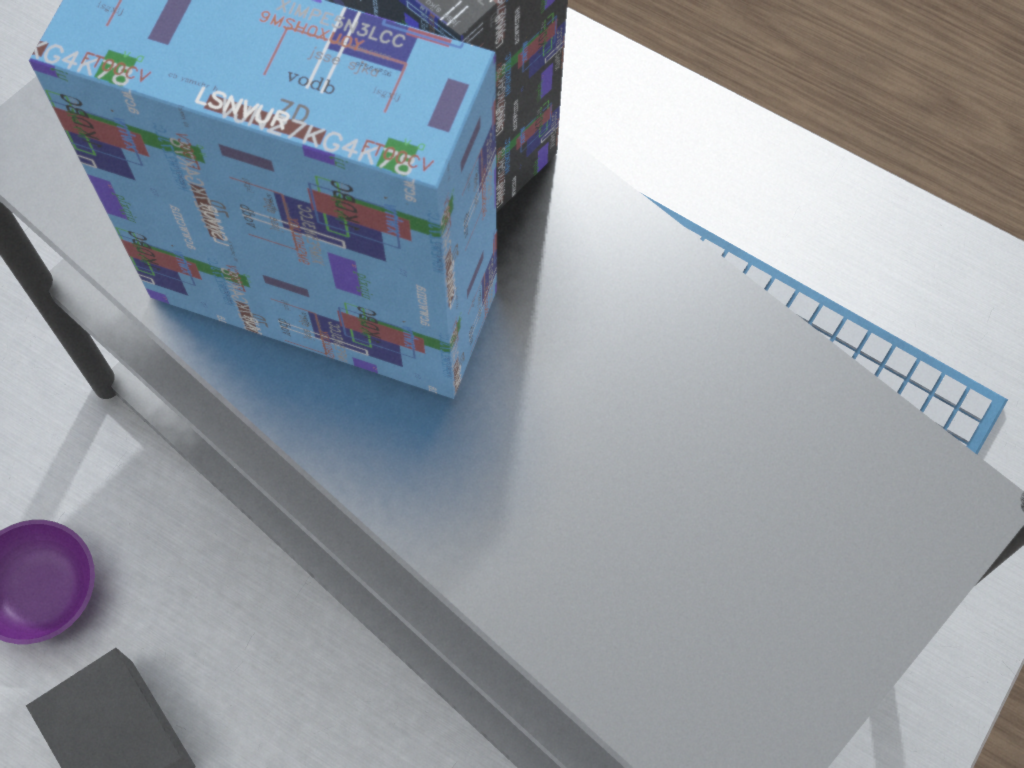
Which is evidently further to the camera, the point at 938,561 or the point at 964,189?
the point at 964,189

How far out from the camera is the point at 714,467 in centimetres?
66.9

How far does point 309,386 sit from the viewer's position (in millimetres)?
682

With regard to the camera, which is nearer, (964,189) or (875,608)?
(875,608)

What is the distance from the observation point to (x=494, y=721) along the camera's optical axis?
92.2 cm

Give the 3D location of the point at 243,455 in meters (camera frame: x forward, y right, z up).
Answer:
(0.828, -0.150, -0.040)

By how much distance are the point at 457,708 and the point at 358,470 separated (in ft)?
1.008

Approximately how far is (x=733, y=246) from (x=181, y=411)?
1.377 feet

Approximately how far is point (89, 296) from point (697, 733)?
0.450 m

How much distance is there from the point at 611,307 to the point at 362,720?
14.70 inches

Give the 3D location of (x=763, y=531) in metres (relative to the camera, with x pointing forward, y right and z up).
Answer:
(0.658, 0.112, -0.066)

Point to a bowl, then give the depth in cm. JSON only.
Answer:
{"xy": [42, 580], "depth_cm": 96.6}

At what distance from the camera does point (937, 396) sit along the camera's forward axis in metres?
1.008

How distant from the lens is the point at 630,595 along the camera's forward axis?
64.7 centimetres

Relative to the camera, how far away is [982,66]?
187.7cm

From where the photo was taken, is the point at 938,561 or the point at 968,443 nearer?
the point at 938,561

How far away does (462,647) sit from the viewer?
0.788m

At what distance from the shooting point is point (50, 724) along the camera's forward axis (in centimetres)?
89.0
